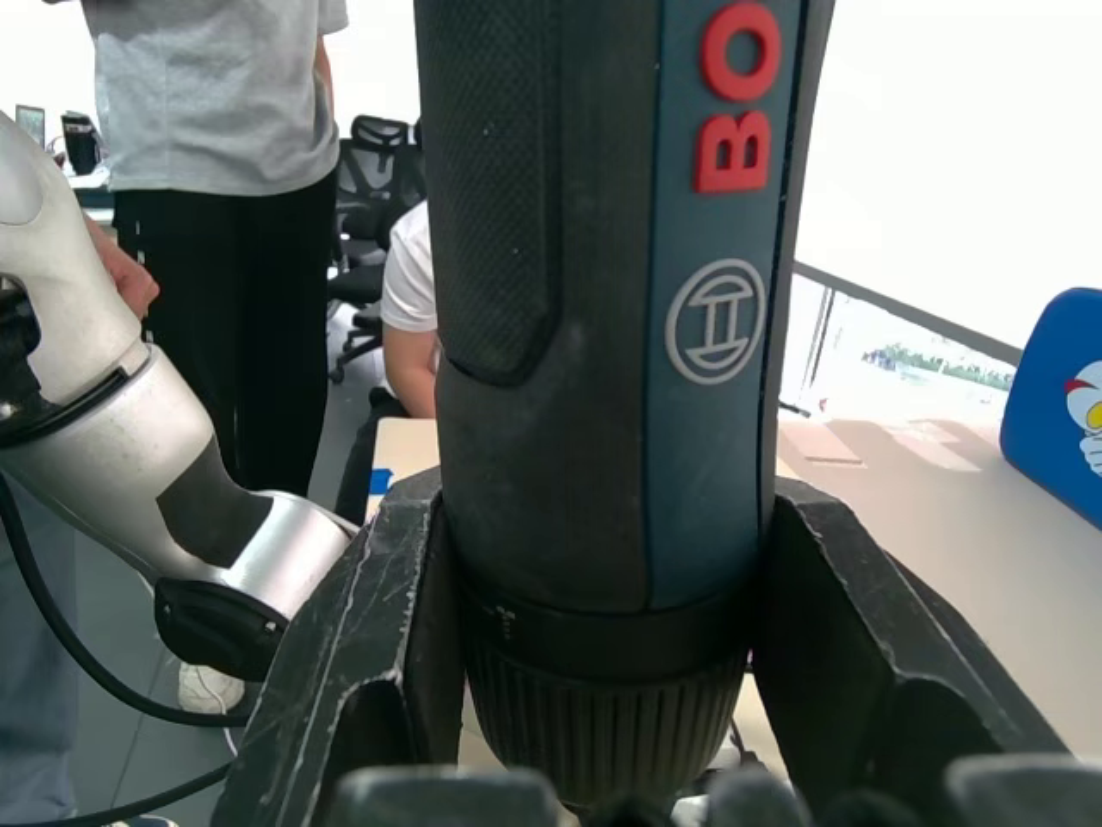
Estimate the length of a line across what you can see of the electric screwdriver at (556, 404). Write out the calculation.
Physical size ≈ 3.4 cm
Edges: (438, 404), (775, 404)
Size in the image = 775 − 438 = 337 px
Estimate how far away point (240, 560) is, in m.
0.28
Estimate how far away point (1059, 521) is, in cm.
59.0
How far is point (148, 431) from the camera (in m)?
0.25
